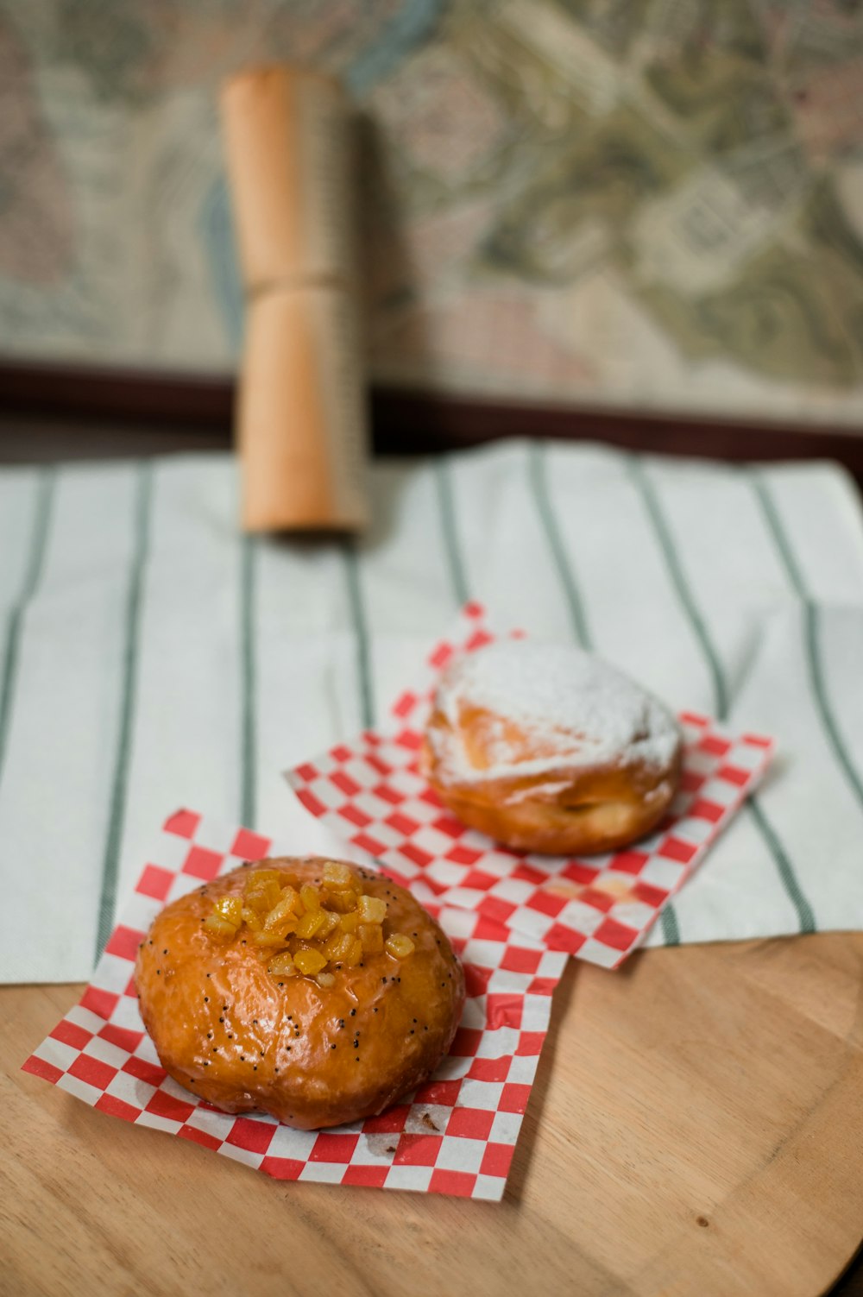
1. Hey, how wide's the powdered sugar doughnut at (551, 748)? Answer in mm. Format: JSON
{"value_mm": 91}
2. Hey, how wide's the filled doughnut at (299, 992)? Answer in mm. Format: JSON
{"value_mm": 102}
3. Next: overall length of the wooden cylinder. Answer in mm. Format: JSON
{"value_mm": 209}
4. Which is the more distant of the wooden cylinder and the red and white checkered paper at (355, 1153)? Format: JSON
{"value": "wooden cylinder"}
